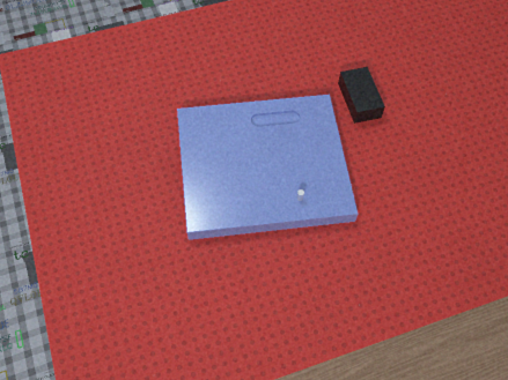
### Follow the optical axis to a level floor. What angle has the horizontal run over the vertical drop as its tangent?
29 deg

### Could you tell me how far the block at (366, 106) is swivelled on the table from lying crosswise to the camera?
76 deg

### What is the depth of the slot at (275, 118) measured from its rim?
3 mm

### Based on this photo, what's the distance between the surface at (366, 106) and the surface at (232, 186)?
156 mm

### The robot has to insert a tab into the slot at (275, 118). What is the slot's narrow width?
15 mm

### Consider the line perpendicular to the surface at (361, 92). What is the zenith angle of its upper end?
0 deg

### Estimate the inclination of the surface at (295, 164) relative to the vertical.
90 deg

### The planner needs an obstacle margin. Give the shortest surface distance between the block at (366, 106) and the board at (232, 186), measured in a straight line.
18 mm

